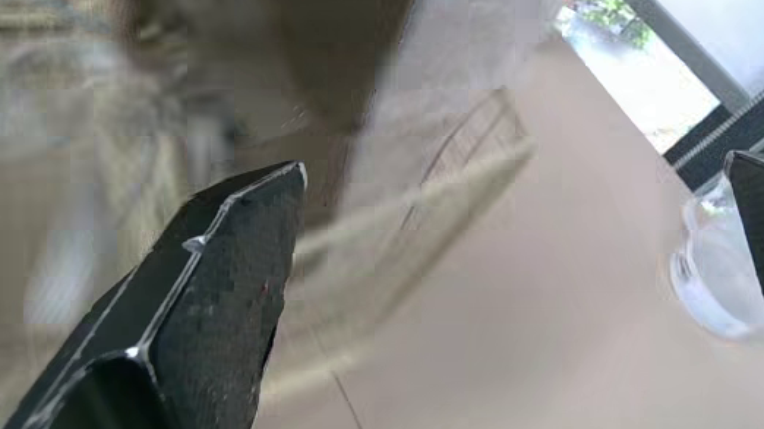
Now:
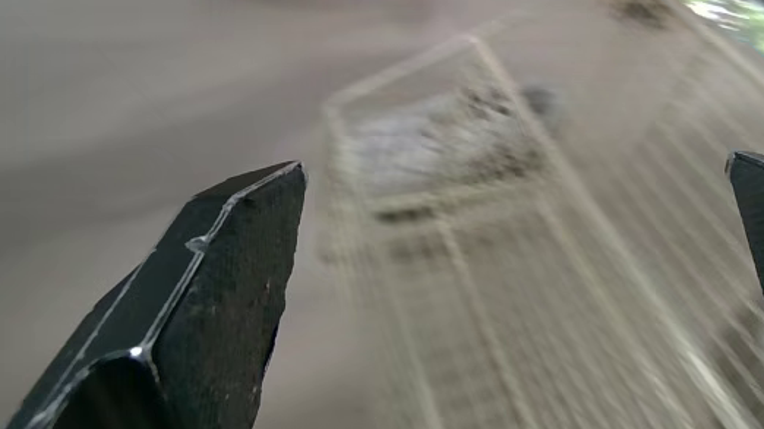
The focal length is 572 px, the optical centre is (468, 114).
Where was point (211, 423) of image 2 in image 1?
on the gripper
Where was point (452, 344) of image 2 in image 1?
out of view
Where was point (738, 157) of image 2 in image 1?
on the gripper
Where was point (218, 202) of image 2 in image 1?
on the gripper
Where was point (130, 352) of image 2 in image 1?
on the gripper
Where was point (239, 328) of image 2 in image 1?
on the gripper
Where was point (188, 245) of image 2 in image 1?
on the gripper
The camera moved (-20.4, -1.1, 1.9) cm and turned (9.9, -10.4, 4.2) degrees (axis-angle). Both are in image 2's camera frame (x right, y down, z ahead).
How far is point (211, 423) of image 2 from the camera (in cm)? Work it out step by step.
Match in image 1: it moves with the camera, so can't triangulate
Depth ~ 6.5 cm
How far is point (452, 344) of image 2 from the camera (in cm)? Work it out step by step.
Match in image 1: out of view, so can't triangulate
Depth ~ 29.6 cm
